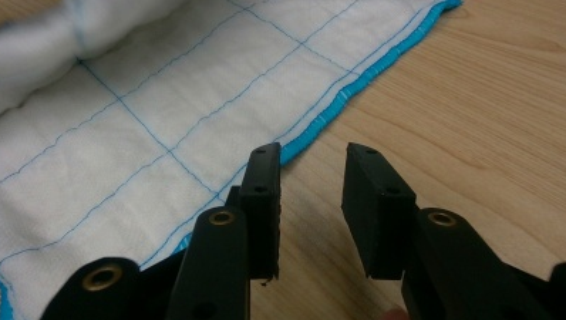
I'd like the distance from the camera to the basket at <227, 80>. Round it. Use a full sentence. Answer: I don't see the basket anywhere in the frame.
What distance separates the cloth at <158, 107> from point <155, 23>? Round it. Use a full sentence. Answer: The cloth at <158, 107> and point <155, 23> sit about 0.07 m from each other.
